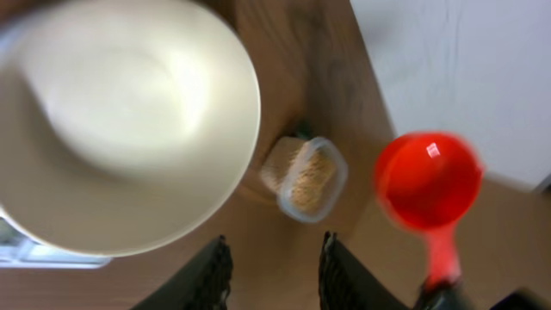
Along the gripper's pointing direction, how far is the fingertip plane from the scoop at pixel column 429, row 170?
That'd be 10.4 cm.

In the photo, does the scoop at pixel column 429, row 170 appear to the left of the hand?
No

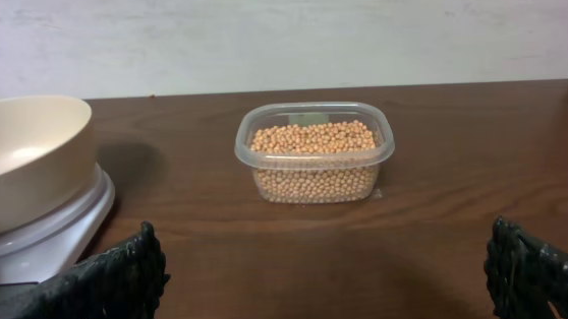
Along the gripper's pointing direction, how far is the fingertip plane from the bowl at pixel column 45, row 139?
That'd be 24.7 cm.

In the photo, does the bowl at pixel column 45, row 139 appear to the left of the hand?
Yes

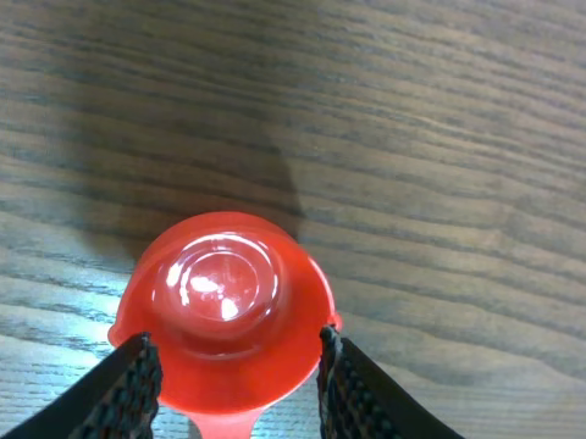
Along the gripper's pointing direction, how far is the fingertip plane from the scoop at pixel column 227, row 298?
That'd be 3.5 cm.

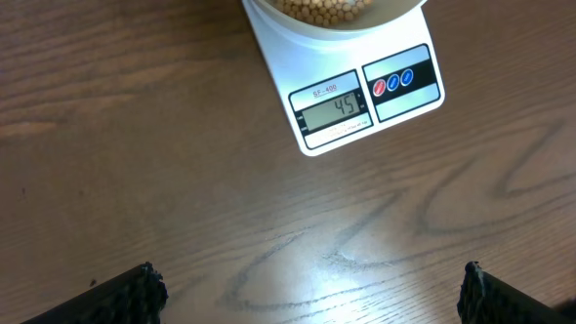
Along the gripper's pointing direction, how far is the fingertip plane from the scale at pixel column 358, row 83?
That'd be 22.8 cm.

